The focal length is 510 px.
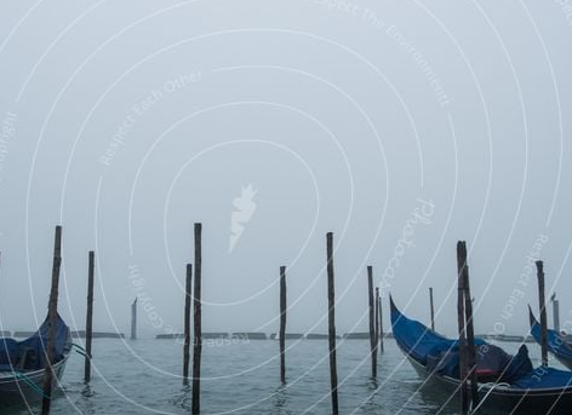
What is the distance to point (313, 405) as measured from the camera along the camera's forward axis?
13.7 meters

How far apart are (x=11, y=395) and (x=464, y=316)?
419 inches

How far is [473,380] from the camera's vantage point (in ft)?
37.6

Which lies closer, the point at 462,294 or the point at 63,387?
the point at 462,294

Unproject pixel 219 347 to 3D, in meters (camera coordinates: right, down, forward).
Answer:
(-6.48, 13.77, 47.94)

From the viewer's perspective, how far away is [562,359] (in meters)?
19.9

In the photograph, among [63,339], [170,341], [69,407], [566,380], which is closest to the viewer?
[566,380]

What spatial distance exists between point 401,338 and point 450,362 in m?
3.73

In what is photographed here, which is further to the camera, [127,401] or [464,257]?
[127,401]

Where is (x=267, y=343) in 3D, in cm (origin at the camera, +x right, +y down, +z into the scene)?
(-222, 1561, 5674)

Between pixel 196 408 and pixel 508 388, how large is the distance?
22.9ft

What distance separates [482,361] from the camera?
12401 mm

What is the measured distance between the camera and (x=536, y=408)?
36.0 feet

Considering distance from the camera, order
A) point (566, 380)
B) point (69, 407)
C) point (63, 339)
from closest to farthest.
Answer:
point (566, 380) → point (69, 407) → point (63, 339)

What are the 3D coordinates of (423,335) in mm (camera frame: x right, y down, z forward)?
(4283, 4088, 16073)

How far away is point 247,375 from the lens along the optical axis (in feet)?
70.9

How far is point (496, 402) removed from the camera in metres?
11.7

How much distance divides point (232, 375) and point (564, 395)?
1433 cm

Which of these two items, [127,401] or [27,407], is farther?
[127,401]

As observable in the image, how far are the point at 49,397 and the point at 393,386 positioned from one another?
1171cm

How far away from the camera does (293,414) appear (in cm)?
1238

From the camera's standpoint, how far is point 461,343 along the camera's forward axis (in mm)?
11315

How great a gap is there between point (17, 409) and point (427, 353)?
37.2ft
